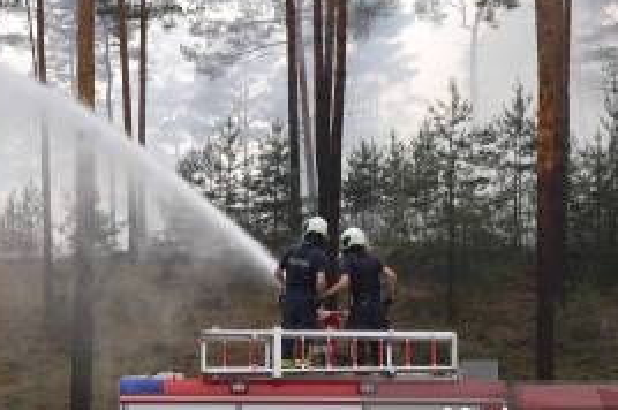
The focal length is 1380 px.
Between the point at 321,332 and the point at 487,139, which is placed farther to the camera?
the point at 487,139

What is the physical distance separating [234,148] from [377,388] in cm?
2410

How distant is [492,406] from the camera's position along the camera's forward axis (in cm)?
1239

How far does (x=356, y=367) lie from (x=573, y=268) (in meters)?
19.4

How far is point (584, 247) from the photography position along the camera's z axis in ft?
102

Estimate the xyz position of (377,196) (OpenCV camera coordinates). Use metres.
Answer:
(1.60, -0.18, 32.90)

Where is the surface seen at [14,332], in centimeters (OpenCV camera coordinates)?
(-731, 317, 3399)

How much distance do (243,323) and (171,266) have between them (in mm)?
6869

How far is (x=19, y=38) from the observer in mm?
65432

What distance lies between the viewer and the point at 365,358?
13255 mm

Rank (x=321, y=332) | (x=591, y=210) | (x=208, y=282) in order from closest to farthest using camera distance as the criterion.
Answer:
(x=321, y=332) < (x=591, y=210) < (x=208, y=282)

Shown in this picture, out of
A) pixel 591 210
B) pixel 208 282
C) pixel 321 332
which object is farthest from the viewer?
pixel 208 282

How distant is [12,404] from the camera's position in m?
28.2

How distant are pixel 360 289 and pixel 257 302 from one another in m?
20.6

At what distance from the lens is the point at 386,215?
32.4 metres

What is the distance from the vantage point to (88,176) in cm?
2266

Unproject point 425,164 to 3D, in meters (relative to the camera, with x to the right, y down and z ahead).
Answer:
(2.48, -0.85, 29.91)

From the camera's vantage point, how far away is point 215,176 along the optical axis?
3551cm

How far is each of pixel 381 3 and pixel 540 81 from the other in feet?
98.0

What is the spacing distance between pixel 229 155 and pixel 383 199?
174 inches

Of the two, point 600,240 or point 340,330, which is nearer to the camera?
point 340,330

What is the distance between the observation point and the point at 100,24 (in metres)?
61.7
